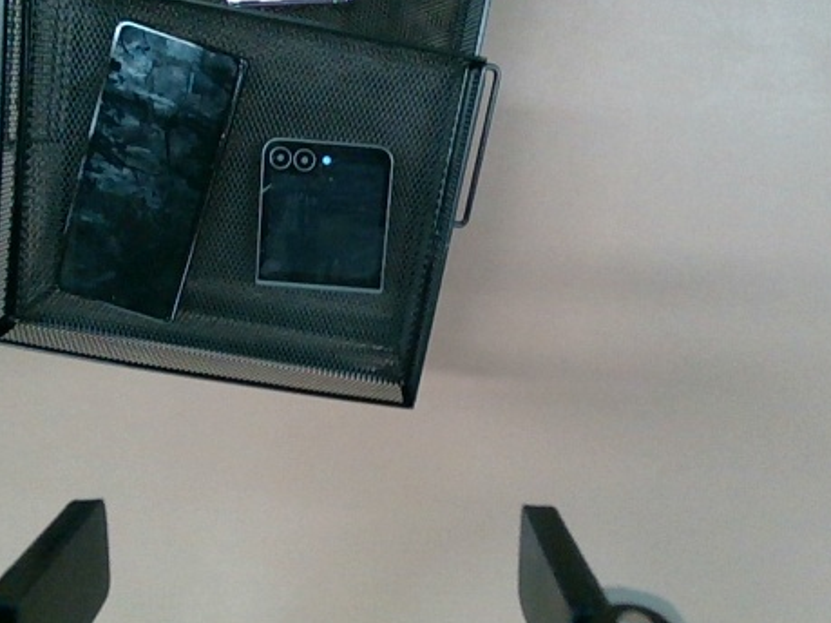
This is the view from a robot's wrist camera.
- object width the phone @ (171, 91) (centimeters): 7
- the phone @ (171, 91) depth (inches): 15
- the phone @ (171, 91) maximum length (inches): 6
